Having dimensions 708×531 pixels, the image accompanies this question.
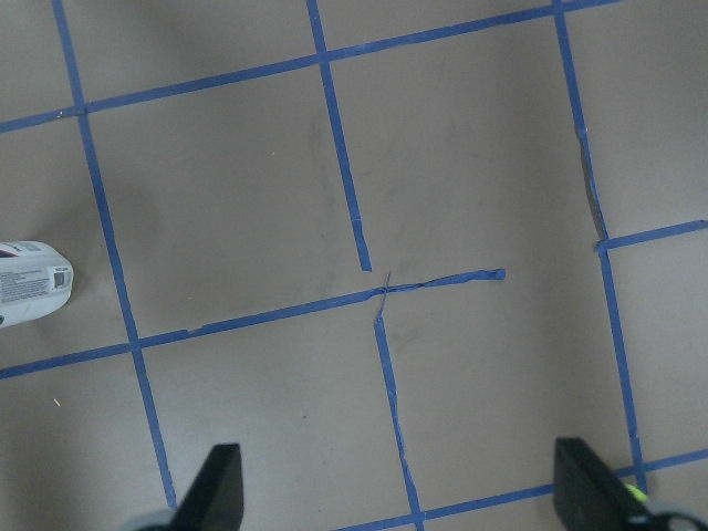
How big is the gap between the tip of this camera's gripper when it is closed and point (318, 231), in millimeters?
366

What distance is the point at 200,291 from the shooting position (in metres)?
0.51

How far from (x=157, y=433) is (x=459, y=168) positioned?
1.329 ft

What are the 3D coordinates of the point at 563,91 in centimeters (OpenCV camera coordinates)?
(20.5, -17.4, 50.6)

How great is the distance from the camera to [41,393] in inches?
20.37

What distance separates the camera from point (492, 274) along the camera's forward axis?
1.700 ft

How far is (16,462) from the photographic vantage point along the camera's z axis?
52.2 centimetres

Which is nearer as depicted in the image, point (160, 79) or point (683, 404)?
point (160, 79)

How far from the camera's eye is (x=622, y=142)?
0.51m

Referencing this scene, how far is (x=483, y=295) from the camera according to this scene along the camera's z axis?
1.705 ft

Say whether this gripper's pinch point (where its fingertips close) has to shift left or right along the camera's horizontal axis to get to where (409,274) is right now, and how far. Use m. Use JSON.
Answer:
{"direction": "right", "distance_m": 0.042}

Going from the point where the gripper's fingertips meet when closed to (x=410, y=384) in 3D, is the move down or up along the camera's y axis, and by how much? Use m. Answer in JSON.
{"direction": "down", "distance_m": 0.062}

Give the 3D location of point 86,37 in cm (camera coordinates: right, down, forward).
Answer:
(-25.9, -22.2, 49.2)

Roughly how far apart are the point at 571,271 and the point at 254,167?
0.33 meters

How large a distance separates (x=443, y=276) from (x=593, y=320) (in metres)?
0.16

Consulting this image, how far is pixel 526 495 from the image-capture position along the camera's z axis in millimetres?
537

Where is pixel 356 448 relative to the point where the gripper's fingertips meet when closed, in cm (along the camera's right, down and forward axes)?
(-1.1, 12.9, 36.8)

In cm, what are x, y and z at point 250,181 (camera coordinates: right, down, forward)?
(-10.3, -8.4, 50.6)

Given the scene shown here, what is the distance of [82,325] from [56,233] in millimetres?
94

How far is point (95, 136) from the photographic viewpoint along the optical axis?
19.67 inches

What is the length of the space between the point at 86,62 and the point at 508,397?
0.53 metres

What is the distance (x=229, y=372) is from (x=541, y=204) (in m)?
0.36

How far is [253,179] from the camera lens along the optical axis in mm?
506
